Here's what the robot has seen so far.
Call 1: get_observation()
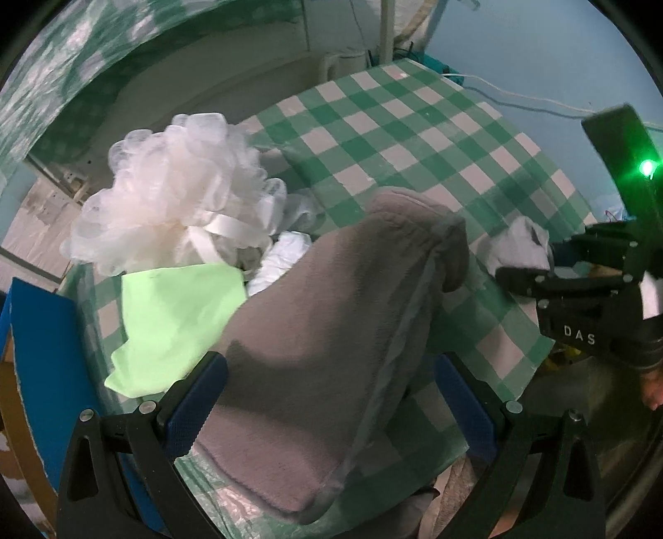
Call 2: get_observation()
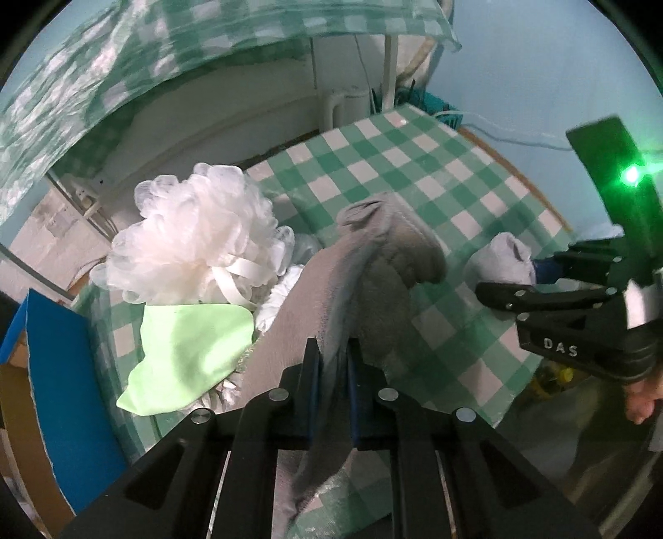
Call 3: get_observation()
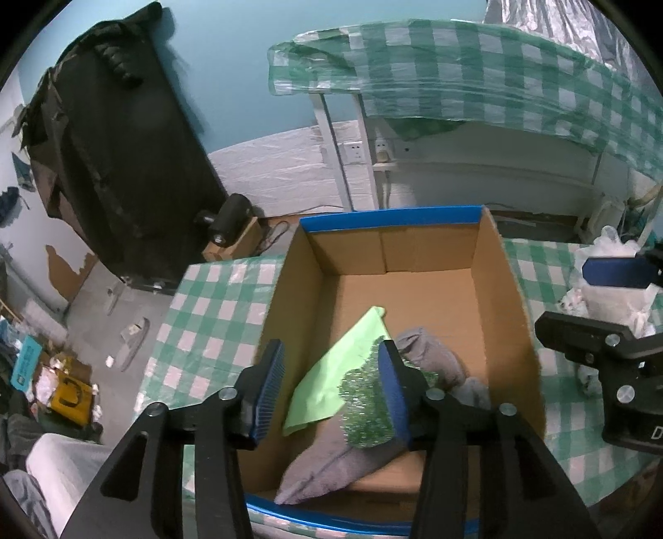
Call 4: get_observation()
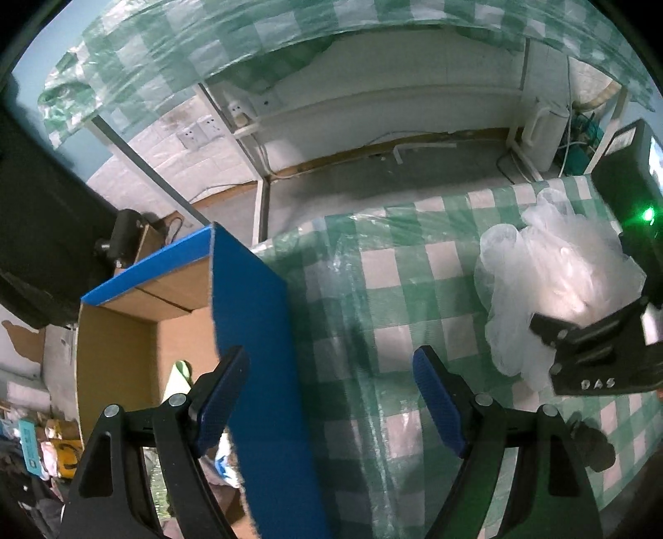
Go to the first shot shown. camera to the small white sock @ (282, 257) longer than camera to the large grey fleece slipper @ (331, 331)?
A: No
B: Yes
B
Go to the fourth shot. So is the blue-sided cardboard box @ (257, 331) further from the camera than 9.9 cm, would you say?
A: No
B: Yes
B
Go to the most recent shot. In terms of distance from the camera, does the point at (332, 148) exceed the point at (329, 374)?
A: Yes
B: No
A
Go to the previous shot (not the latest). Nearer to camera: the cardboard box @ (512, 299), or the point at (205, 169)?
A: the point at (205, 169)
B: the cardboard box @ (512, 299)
B
